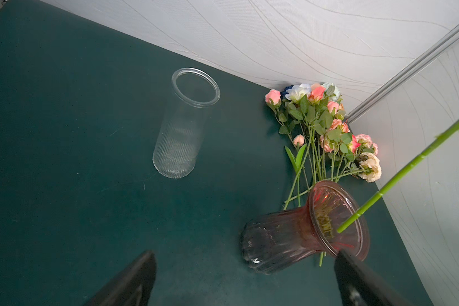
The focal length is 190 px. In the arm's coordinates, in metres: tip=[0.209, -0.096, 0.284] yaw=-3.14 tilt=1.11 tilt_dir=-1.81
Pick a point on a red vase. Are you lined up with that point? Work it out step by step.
Red vase: pixel (281, 243)
Spot straight below the gripper: (165, 283)
Gap right in the image ≈ 0.142 m
Gap up in the image ≈ 0.045 m
Image right, in the arm's axes = (cos(yaw), sin(yaw)) = (cos(-3.14), sin(-3.14)) = (-1.000, -0.002)
Image up, in the arm's axes = (-sin(yaw), cos(yaw)) = (0.002, -1.000)
Move = gap right × image right + gap up × image up = 0.142 × (-1.000, -0.002) + 0.045 × (0.002, -1.000) = (-0.142, -0.045) m
Target = tip + move = (0.209, -0.096) + (-0.142, -0.045) = (0.067, -0.141) m
Length of the move = √((-0.142)² + (-0.045)²) = 0.149 m
Lined up (within 0.02 m)? 0.149 ≥ 0.02, so no
